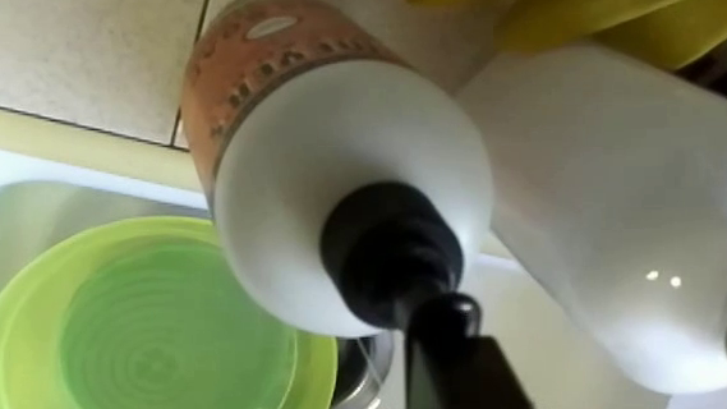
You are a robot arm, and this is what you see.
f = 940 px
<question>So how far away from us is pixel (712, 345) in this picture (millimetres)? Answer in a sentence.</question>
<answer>Measured from the camera, pixel (712, 345) is 222 mm away.</answer>
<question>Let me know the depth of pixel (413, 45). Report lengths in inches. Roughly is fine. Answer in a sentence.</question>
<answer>Measured from the camera, pixel (413, 45) is 13 in away.</answer>
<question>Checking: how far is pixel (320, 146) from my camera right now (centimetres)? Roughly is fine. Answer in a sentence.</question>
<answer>Pixel (320, 146) lies at roughly 21 cm from the camera.</answer>
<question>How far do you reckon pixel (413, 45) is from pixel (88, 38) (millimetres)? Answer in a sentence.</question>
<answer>Taking depth into account, pixel (413, 45) and pixel (88, 38) are 109 mm apart.</answer>
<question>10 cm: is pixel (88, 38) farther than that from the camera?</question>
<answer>yes</answer>
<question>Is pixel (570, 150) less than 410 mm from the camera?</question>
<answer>yes</answer>
